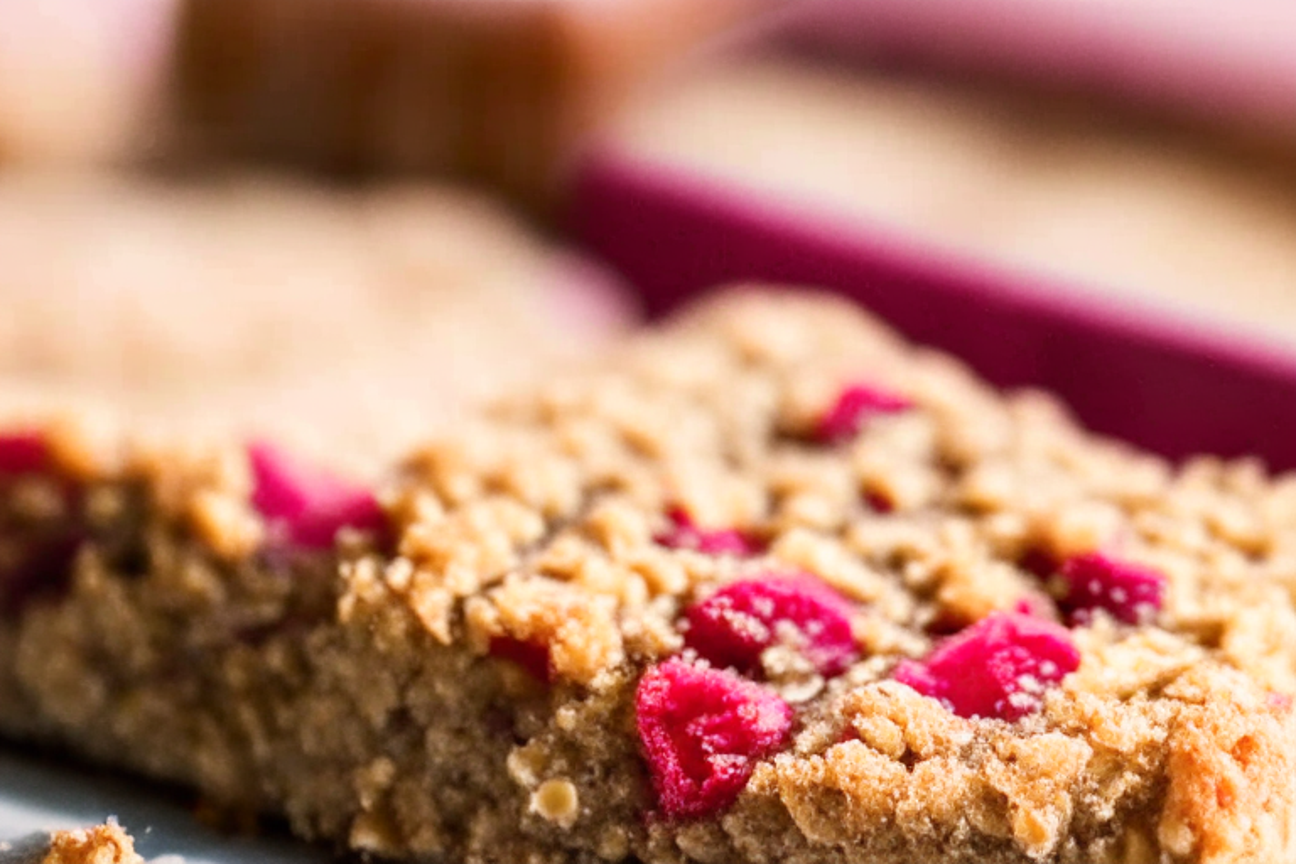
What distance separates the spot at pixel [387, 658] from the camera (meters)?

0.166 m.

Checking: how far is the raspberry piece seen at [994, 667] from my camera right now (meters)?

0.159 m.

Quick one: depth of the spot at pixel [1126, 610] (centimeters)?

16.8 cm.

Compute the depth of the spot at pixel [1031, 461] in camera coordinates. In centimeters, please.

19.1 cm.

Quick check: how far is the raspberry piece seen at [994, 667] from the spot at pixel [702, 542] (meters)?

0.028 m.

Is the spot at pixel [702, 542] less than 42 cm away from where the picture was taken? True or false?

True.

